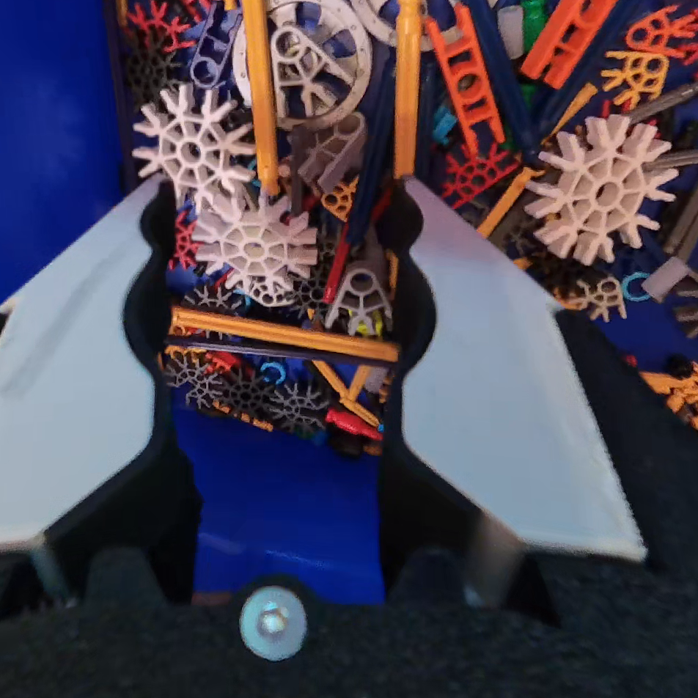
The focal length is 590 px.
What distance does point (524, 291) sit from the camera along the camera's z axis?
0.325ft

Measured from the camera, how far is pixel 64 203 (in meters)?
0.151

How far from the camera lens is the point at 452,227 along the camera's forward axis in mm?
113

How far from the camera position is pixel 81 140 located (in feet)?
0.494

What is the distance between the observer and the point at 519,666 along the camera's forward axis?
5.6 cm

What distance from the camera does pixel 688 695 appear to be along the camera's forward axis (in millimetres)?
60

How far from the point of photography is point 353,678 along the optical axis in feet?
0.177

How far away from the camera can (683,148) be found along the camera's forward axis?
15.3 centimetres

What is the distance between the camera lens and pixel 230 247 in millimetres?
175
